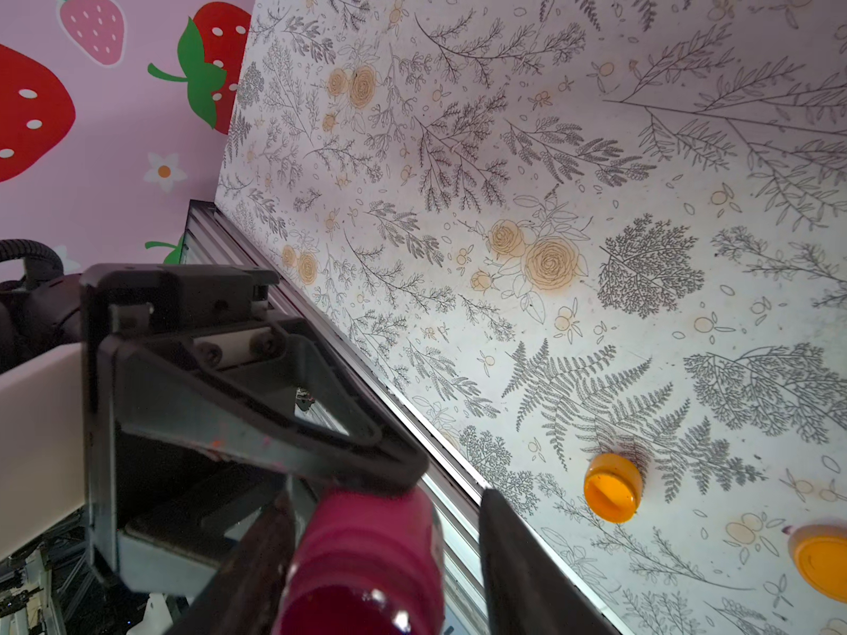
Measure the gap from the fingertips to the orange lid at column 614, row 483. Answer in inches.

8.4 inches.

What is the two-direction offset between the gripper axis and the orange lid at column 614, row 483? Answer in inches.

6.0 inches right / 4.4 inches down.

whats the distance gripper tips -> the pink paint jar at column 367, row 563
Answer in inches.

1.0 inches.

